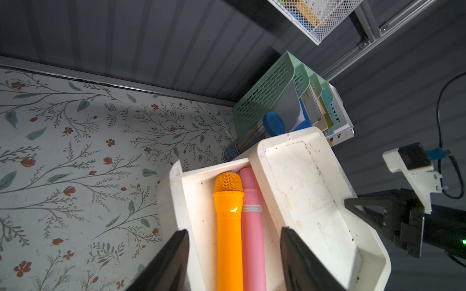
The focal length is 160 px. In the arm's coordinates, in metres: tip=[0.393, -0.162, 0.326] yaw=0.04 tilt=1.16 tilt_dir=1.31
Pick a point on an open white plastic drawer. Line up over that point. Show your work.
Open white plastic drawer: at (194, 201)
Going straight down, the gripper lands at: (141, 255)
Error right in the picture ≈ 0.031 m
Error up in the picture ≈ 0.062 m
Picture right, in the arm's axes = (cos(yaw), sin(yaw)) = (cos(0.04), sin(0.04)) = (0.999, 0.040)
Picture up, in the arm's axes = (-sin(yaw), cos(yaw)) = (-0.040, 0.999)
Move = error right · picture right + error up · picture up = 0.031 · (0.999, 0.040) + 0.062 · (-0.040, 0.999) = (0.028, 0.063) m
Goal = tip + move = (0.393, -0.162) + (0.028, 0.063) = (0.421, -0.099) m
Length of the move = √(0.028² + 0.063²) = 0.069 m
Lined up to begin with (within 0.02 m)? 0.069 ≥ 0.02, so no
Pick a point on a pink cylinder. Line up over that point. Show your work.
Pink cylinder: at (252, 222)
Going straight down, the gripper lands at: (141, 255)
Error right in the picture ≈ 0.116 m
Error up in the picture ≈ 0.037 m
Picture right, in the arm's axes = (cos(yaw), sin(yaw)) = (cos(0.04), sin(0.04)) = (0.999, 0.040)
Picture up, in the arm's axes = (-sin(yaw), cos(yaw)) = (-0.040, 0.999)
Move = error right · picture right + error up · picture up = 0.116 · (0.999, 0.040) + 0.037 · (-0.040, 0.999) = (0.114, 0.042) m
Goal = tip + move = (0.393, -0.162) + (0.114, 0.042) = (0.507, -0.120) m
Length of the move = √(0.114² + 0.042²) = 0.121 m
Lined up to begin with (within 0.02 m)? 0.121 ≥ 0.02, so no
